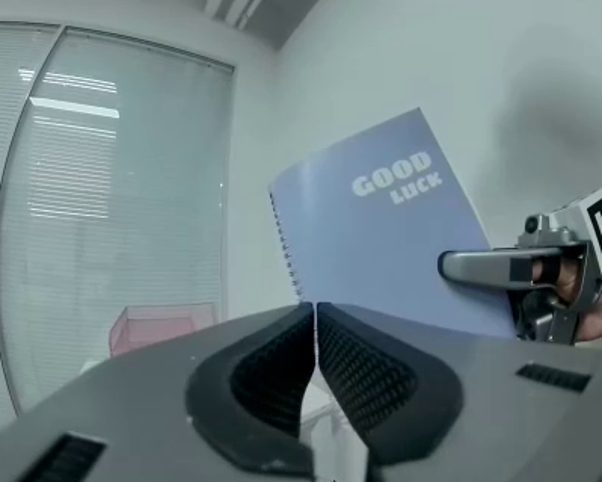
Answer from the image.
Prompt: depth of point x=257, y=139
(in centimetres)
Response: The distance between the camera and point x=257, y=139 comes out to 123.5 cm.

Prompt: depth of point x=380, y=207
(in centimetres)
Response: The distance between the camera and point x=380, y=207 comes out to 19.8 cm.

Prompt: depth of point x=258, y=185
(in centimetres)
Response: The distance between the camera and point x=258, y=185 comes out to 123.7 cm.

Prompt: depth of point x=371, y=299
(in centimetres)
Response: The distance between the camera and point x=371, y=299 comes out to 19.3 cm.

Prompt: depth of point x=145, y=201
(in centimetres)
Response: The distance between the camera and point x=145, y=201 comes out to 94.2 cm.

